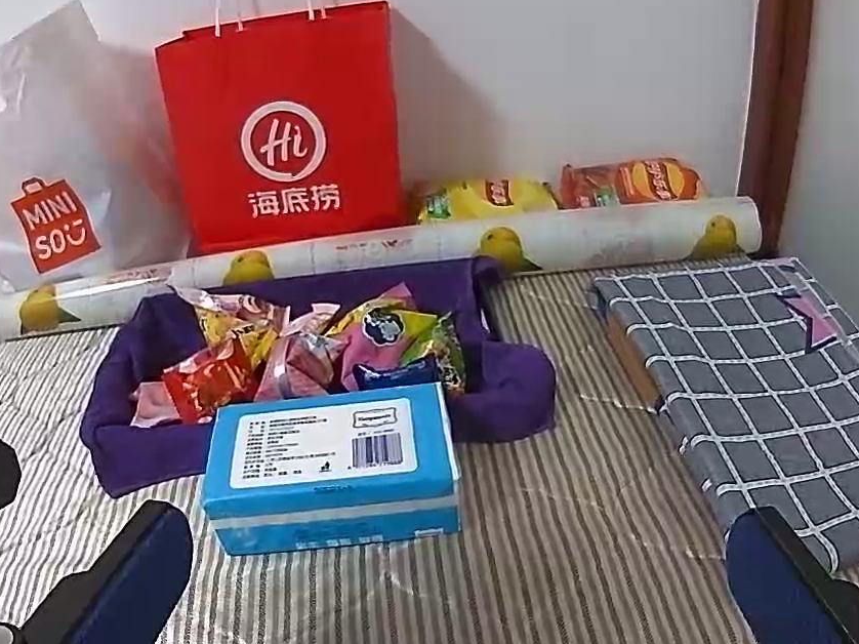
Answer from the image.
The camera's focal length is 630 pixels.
If I push the red paper bag at x=285, y=132 from its left side, will it move away from the centre or toward the centre of the photo?
toward the centre
Which half, top or bottom, does the red paper bag at x=285, y=132 occupy after the frame is given a three-quarter turn clockwise?
bottom
Suppose you list the objects from nearest to farthest relative to the camera. Is the patterned paper roll listed earlier than the blue tissue pack?
no
